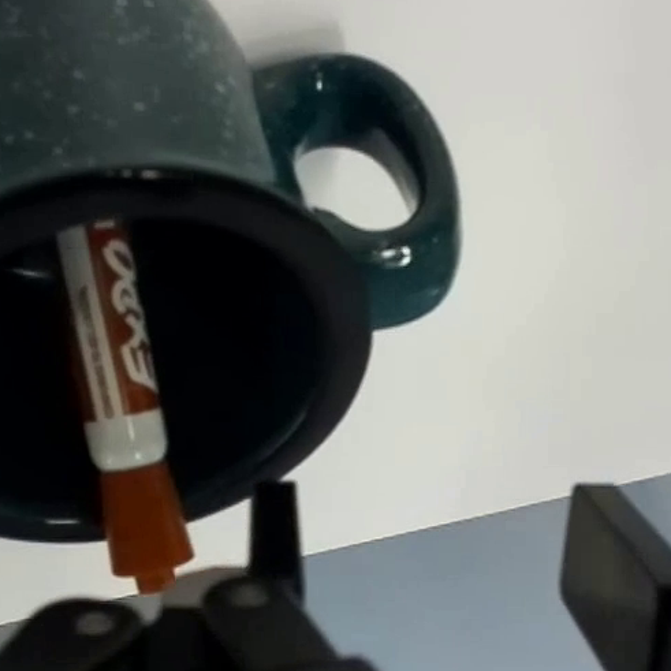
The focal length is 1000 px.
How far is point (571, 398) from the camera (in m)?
0.398
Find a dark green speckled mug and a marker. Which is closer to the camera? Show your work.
Dark green speckled mug: at (49, 90), depth ≈ 17.2 cm
Marker: at (111, 365), depth ≈ 20.8 cm
Compare the depths: 17.2 < 20.8
Closer to the camera: dark green speckled mug
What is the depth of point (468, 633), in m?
1.150
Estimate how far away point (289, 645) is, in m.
0.112
